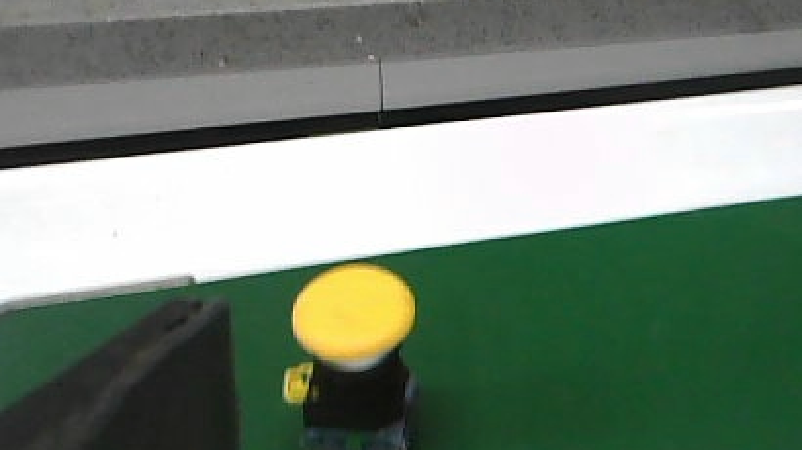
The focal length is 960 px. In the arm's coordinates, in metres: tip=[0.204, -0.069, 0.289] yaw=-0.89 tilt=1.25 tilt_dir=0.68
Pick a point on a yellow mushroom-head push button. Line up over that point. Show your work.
Yellow mushroom-head push button: pixel (353, 362)
Spot straight below the gripper: below the picture
Gap right in the picture ≈ -0.049 m
Gap up in the picture ≈ 0.134 m
Picture right, in the arm's axes = (cos(yaw), sin(yaw)) = (cos(-0.89), sin(-0.89)) = (0.629, -0.777)
Picture up, in the arm's axes = (-sin(yaw), cos(yaw)) = (0.777, 0.629)
Move = gap right × picture right + gap up × picture up = -0.049 × (0.629, -0.777) + 0.134 × (0.777, 0.629) = (0.073, 0.122) m
New position = tip + move = (0.204, -0.069) + (0.073, 0.122) = (0.277, 0.053) m
Distance to move = √(0.073² + 0.122²) = 0.142 m
Already lined up (within 0.02 m)? 0.142 ≥ 0.02, so no
